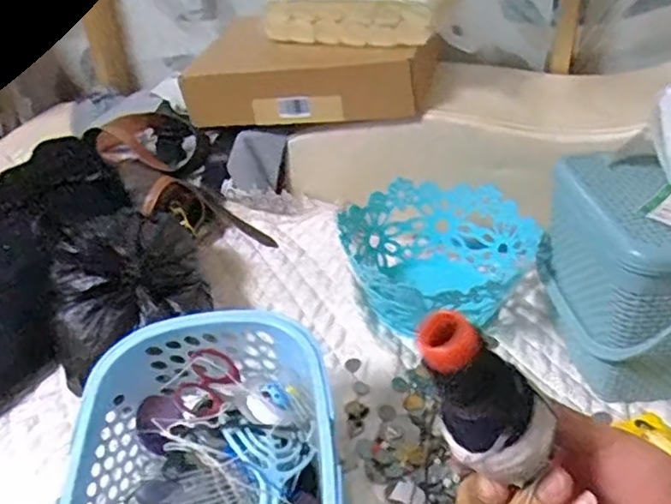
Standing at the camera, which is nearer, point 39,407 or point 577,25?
point 39,407

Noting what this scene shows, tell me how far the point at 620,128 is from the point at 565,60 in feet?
0.992

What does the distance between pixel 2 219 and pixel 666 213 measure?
0.787 meters

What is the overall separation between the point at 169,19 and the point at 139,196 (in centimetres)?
52.3

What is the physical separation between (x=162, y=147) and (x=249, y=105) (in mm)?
187

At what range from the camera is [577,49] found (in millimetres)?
1089

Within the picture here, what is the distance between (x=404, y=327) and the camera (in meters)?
0.761

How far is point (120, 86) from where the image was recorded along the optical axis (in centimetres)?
135.3

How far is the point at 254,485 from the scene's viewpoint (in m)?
0.515

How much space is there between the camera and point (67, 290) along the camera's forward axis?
0.700 m

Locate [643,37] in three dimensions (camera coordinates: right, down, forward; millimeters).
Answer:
(518, -361, 1084)

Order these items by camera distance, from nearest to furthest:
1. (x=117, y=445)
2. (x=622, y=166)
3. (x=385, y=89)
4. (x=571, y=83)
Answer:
(x=117, y=445) → (x=622, y=166) → (x=385, y=89) → (x=571, y=83)

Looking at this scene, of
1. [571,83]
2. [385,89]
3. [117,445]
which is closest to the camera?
[117,445]

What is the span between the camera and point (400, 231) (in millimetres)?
867

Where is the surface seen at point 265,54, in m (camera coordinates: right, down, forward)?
(-0.111, -0.315, 1.027)

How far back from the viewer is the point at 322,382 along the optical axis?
53.6 centimetres

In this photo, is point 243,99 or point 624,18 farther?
point 624,18

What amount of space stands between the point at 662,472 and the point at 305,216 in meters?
0.736

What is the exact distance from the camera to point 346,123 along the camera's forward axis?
3.151 ft

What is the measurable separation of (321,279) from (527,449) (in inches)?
24.28

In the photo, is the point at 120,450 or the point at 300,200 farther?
the point at 300,200

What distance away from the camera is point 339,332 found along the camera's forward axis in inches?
31.44

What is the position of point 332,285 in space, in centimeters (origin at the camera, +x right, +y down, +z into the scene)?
(-0.4, 4.4, 86.5)
